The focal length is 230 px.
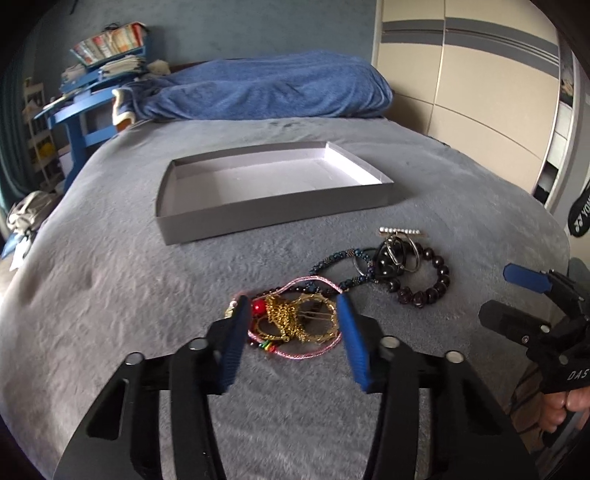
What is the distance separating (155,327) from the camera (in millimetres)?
143

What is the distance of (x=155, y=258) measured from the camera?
20.2 centimetres

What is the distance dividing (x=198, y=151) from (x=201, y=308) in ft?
1.41

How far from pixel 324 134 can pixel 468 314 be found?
1.975ft

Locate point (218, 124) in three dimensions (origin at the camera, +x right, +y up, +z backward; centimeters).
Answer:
(-28.2, 43.7, -71.5)

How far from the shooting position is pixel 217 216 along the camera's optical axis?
8.34 inches

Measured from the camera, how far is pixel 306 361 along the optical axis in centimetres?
13.6

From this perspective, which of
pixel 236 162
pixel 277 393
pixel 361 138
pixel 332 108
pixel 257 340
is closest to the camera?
pixel 277 393

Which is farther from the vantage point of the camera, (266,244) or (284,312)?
(266,244)

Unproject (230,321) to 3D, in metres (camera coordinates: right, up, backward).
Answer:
(-0.028, -0.033, -0.091)

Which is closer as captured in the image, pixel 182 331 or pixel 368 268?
pixel 182 331

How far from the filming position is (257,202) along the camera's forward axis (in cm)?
21.9

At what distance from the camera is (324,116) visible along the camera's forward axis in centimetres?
94.0

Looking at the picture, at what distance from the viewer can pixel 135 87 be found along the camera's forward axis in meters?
0.67

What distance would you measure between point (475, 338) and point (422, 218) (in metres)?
0.19

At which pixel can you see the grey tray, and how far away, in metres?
[273,214], 0.238 metres

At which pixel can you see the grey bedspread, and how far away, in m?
(110, 295), 0.157 m

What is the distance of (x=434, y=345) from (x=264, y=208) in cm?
20.1

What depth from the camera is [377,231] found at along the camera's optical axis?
0.25m
